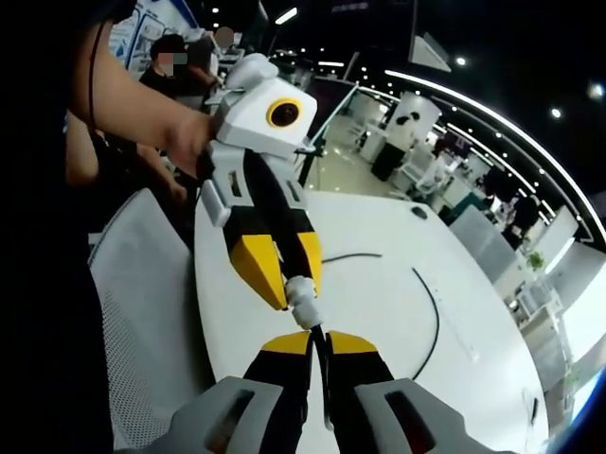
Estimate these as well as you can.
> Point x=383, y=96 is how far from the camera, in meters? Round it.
4.57
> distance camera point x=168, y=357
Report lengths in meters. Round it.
0.19
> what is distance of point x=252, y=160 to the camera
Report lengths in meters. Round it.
0.15
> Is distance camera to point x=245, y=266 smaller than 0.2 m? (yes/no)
Yes
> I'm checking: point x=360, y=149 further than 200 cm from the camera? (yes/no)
Yes
